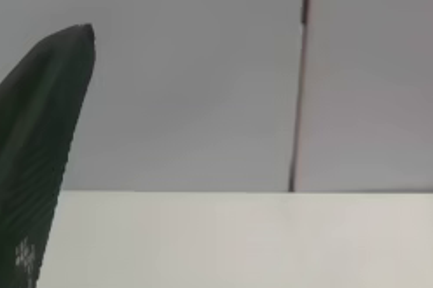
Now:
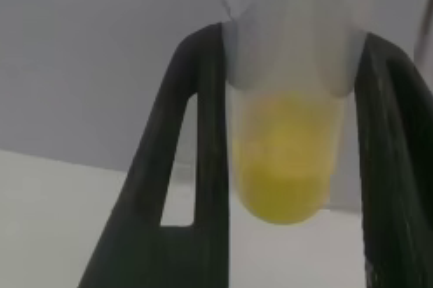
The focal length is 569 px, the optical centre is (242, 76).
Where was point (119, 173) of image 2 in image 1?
hidden
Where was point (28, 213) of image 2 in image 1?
out of view
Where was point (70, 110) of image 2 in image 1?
out of view
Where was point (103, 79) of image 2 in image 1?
hidden
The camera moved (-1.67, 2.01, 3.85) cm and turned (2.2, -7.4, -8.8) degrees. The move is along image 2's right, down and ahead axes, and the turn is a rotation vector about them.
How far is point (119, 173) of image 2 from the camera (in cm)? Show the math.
Match in image 1: hidden, so can't triangulate
Estimated depth ≈ 44.6 cm
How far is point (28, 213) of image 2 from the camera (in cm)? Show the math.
Match in image 1: out of view, so can't triangulate
Estimated depth ≈ 41.9 cm
